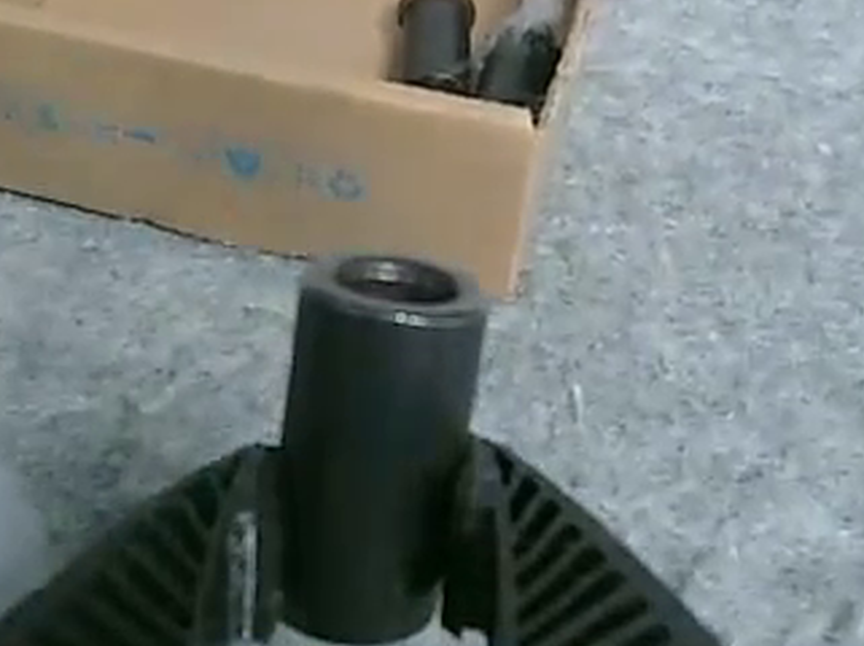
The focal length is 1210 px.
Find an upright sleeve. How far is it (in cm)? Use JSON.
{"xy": [380, 383], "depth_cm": 11.7}
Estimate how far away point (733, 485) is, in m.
0.23
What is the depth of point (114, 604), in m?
0.10
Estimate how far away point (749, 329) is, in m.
0.26
